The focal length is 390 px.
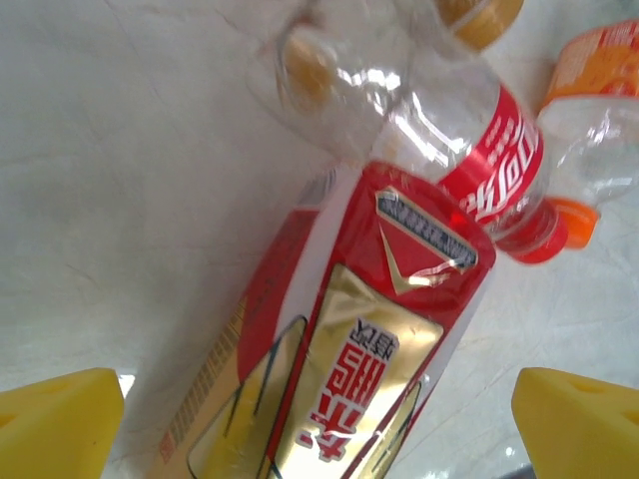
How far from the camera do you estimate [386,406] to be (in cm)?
11.2

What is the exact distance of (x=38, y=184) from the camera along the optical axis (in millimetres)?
121

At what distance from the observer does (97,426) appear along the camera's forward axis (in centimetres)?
8.3

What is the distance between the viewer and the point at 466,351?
22.1 cm

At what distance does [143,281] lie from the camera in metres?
0.138

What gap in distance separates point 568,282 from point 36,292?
0.973 ft

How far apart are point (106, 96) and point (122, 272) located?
0.059 meters

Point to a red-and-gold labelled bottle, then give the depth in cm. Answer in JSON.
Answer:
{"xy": [349, 369], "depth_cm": 10.7}

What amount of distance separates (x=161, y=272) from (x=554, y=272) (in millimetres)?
242

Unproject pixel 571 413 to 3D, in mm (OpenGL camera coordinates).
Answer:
(49, -33, -74)

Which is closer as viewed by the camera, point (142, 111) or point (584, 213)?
point (142, 111)

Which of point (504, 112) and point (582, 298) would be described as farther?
point (582, 298)

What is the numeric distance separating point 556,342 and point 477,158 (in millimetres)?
200

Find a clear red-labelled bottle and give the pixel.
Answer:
(479,170)

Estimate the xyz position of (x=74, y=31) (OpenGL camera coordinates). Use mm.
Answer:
(-75, 66, -122)

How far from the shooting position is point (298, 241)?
120mm

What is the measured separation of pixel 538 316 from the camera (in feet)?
0.822

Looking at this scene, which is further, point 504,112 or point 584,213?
point 584,213

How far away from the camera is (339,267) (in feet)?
0.354
